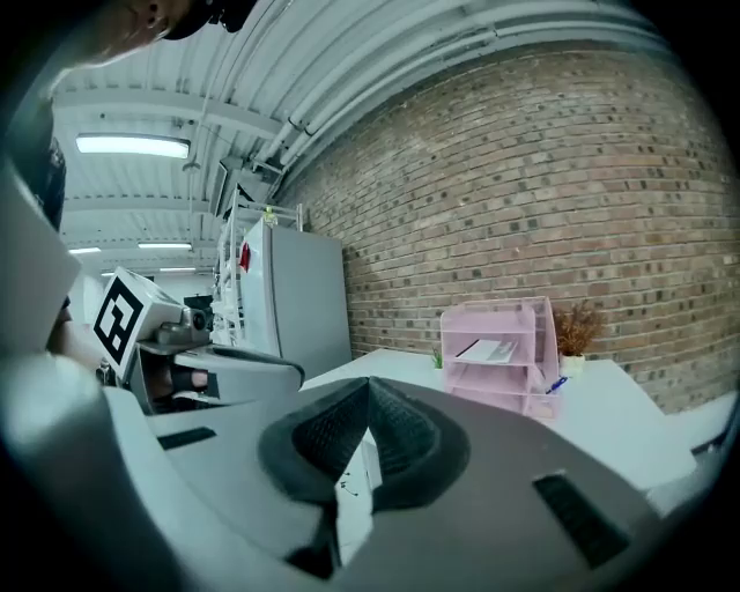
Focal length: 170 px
Prompt: Checking: how far is the point at (340, 335) from the organizer seen at (500, 350) (inches)? Digits only.
Response: 34.8

